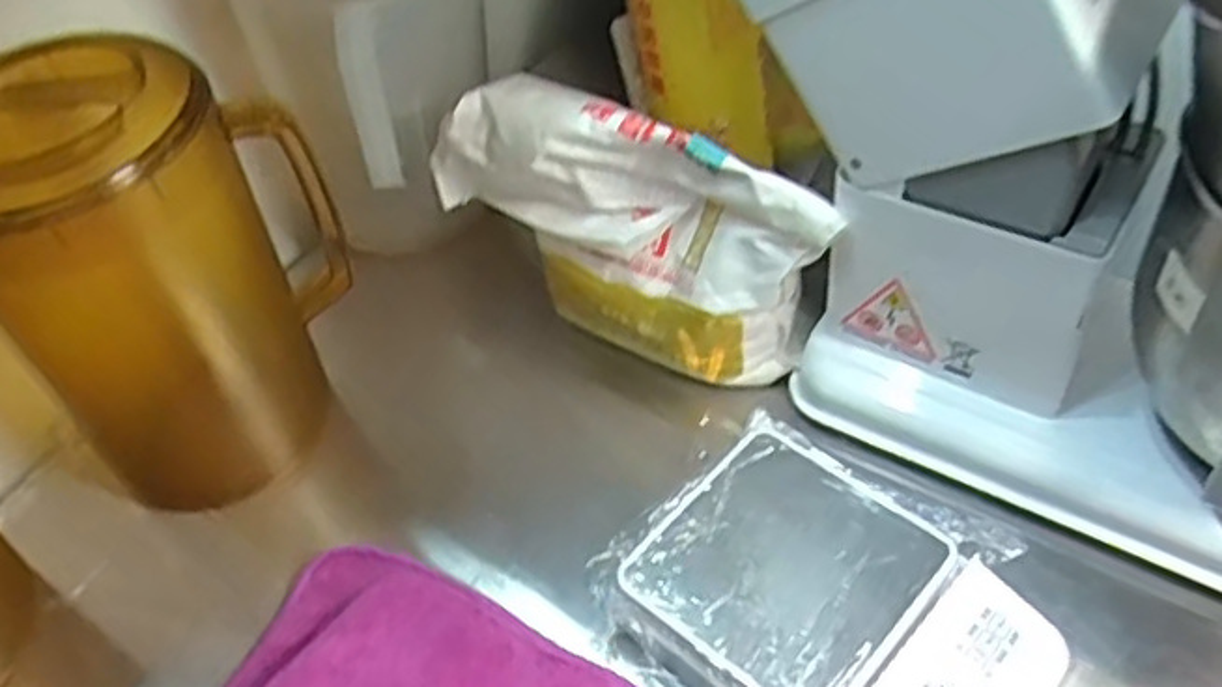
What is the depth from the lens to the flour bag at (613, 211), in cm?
74.9
